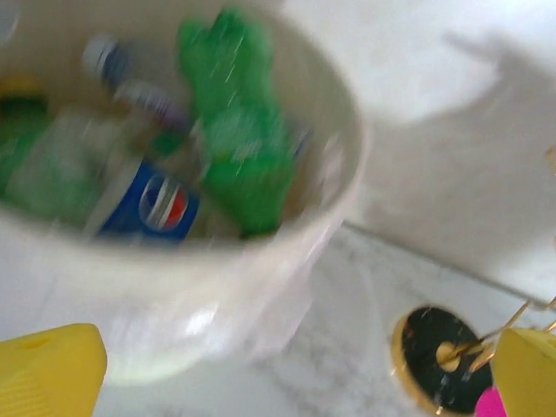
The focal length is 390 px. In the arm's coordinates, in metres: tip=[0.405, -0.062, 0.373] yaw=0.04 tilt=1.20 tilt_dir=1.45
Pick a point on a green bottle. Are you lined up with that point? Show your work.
Green bottle: pixel (224, 56)
Where the gripper would land, going straight down: below the image
Offset right in the image ≈ -0.032 m
Offset up in the image ≈ 0.196 m
Image right, in the arm's axes = (cos(yaw), sin(yaw)) = (cos(0.04), sin(0.04)) = (0.999, 0.040)
Image up, in the arm's axes = (-sin(yaw), cos(yaw)) = (-0.040, 0.999)
Move = offset right × image right + offset up × image up = -0.032 × (0.999, 0.040) + 0.196 × (-0.040, 0.999) = (-0.040, 0.195) m
Goal = tip + move = (0.405, -0.062) + (-0.040, 0.195) = (0.365, 0.133) m
Length of the move = √((-0.040)² + 0.195²) = 0.199 m
Lined up (within 0.02 m)? 0.199 ≥ 0.02, so no
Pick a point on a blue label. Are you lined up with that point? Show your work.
Blue label: pixel (156, 208)
Where the gripper would land, going straight down: below the image
Offset right in the image ≈ -0.048 m
Offset up in the image ≈ 0.106 m
Image right, in the arm's axes = (cos(yaw), sin(yaw)) = (cos(0.04), sin(0.04)) = (0.999, 0.040)
Image up, in the arm's axes = (-sin(yaw), cos(yaw)) = (-0.040, 0.999)
Move = offset right × image right + offset up × image up = -0.048 × (0.999, 0.040) + 0.106 × (-0.040, 0.999) = (-0.052, 0.104) m
Goal = tip + move = (0.405, -0.062) + (-0.052, 0.104) = (0.353, 0.042) m
Length of the move = √((-0.052)² + 0.104²) = 0.116 m
Lined up (within 0.02 m)? 0.116 ≥ 0.02, so no
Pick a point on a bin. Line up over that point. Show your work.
Bin: pixel (167, 309)
Where the gripper would land, going straight down: below the image
Offset right in the image ≈ -0.029 m
Offset up in the image ≈ 0.049 m
Image right, in the arm's axes = (cos(yaw), sin(yaw)) = (cos(0.04), sin(0.04)) = (0.999, 0.040)
Image up, in the arm's axes = (-sin(yaw), cos(yaw)) = (-0.040, 0.999)
Move = offset right × image right + offset up × image up = -0.029 × (0.999, 0.040) + 0.049 × (-0.040, 0.999) = (-0.031, 0.048) m
Goal = tip + move = (0.405, -0.062) + (-0.031, 0.048) = (0.374, -0.014) m
Length of the move = √((-0.031)² + 0.048²) = 0.057 m
Lined up already (within 0.02 m)? 0.057 ≥ 0.02, so no
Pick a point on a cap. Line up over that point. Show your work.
Cap: pixel (99, 48)
Where the gripper would land, going straight down: below the image
Offset right in the image ≈ -0.127 m
Offset up in the image ≈ 0.267 m
Image right, in the arm's axes = (cos(yaw), sin(yaw)) = (cos(0.04), sin(0.04)) = (0.999, 0.040)
Image up, in the arm's axes = (-sin(yaw), cos(yaw)) = (-0.040, 0.999)
Move = offset right × image right + offset up × image up = -0.127 × (0.999, 0.040) + 0.267 × (-0.040, 0.999) = (-0.138, 0.262) m
Goal = tip + move = (0.405, -0.062) + (-0.138, 0.262) = (0.267, 0.200) m
Length of the move = √((-0.138)² + 0.262²) = 0.296 m
Lined up already (within 0.02 m)? 0.296 ≥ 0.02, so no
